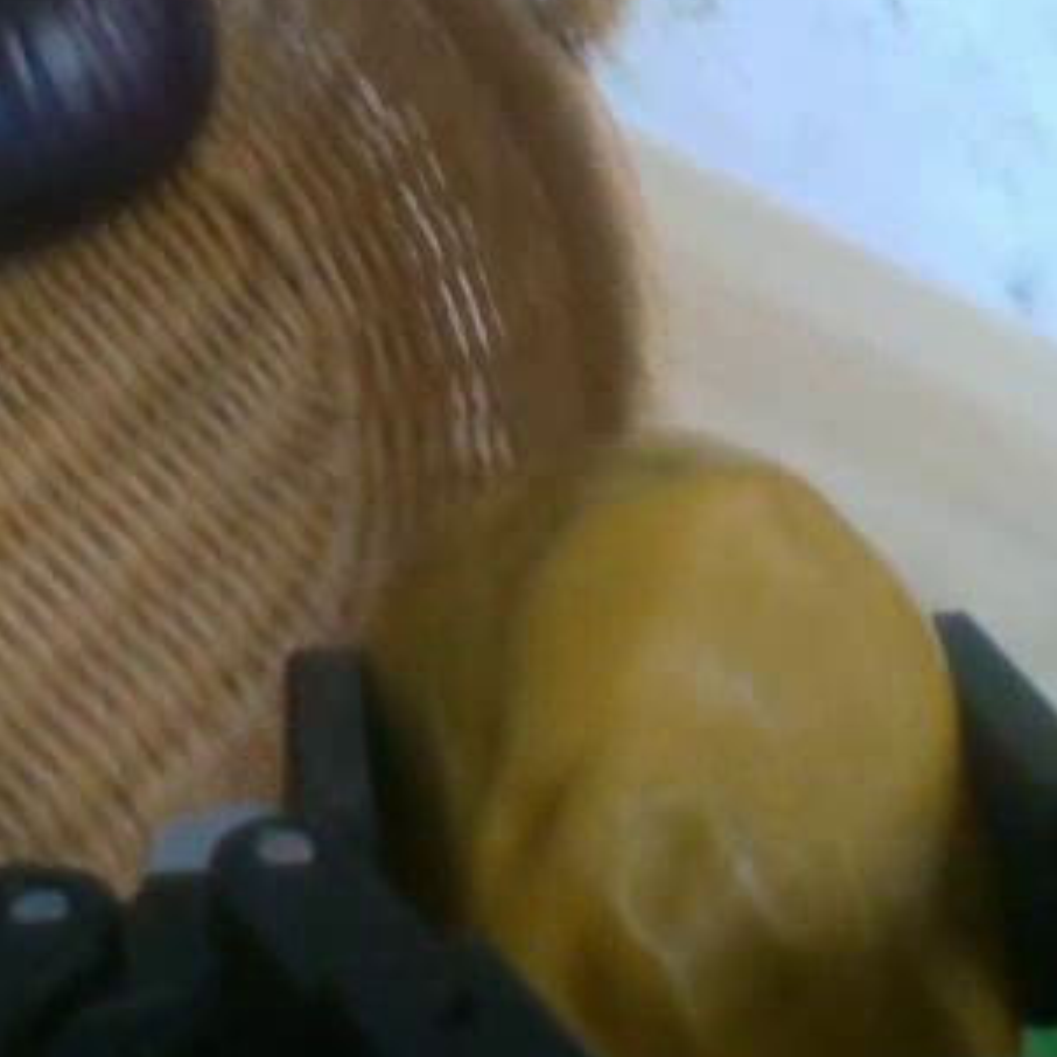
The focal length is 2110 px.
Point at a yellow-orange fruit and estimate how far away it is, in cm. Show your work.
Location: (694, 761)
Endpoints: (439, 827), (958, 725)
Size in the image = sqrt((958 - 439)^2 + (827 - 725)^2) = 529 px
True size: about 4.1 cm
Depth = focal length * true size / size in the image = 2110 * 4.1 / 529 = 16.4 cm
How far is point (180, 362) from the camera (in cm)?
42.1
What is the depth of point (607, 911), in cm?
14.5
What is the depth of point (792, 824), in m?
0.152
